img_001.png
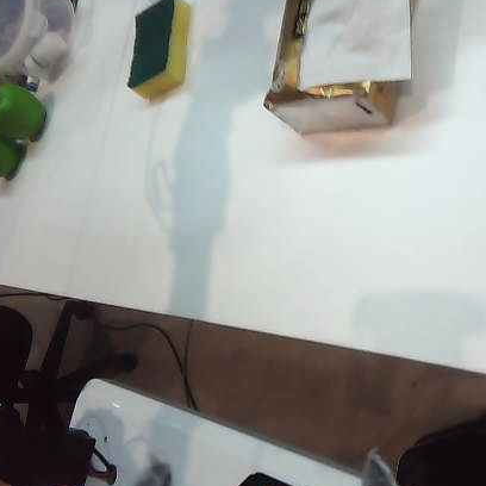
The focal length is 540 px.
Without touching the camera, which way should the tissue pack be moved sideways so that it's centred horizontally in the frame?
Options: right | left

left

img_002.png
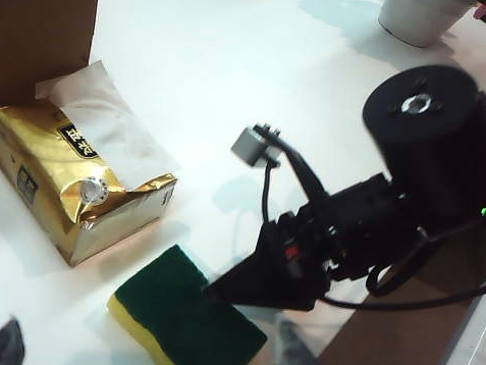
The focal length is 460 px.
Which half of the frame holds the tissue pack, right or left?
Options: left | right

left

